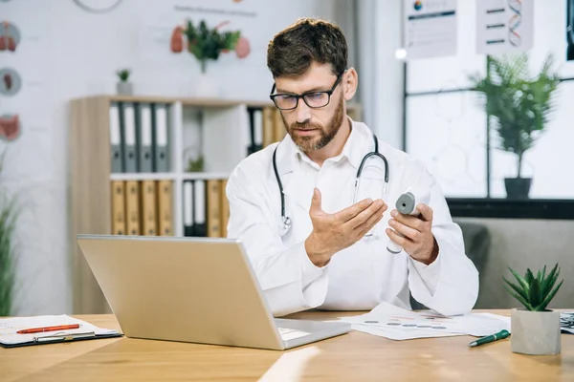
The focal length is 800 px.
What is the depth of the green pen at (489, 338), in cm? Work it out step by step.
Opposite edges: (468, 346), (509, 332)
Actual size parallel to the image plane ≈ 8.3 cm
Apparent size = sqrt((509 - 468)^2 + (346 - 332)^2) = 43 px
Distance from the camera = focal length * actual size / apparent size = 800 * 8.3 / 43 = 154.4 cm
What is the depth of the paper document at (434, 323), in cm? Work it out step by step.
Opposite edges: (341, 317), (495, 332)
Actual size parallel to the image plane ≈ 33.4 cm
Apparent size = sqrt((495 - 341)^2 + (332 - 317)^2) = 155 px
Distance from the camera = focal length * actual size / apparent size = 800 * 33.4 / 155 = 172.4 cm
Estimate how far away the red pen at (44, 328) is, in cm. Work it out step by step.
Opposite edges: (16, 332), (79, 325)
Actual size parallel to the image plane ≈ 13.3 cm
Apparent size = sqrt((79 - 16)^2 + (332 - 325)^2) = 63 px
Distance from the camera = focal length * actual size / apparent size = 800 * 13.3 / 63 = 168.9 cm
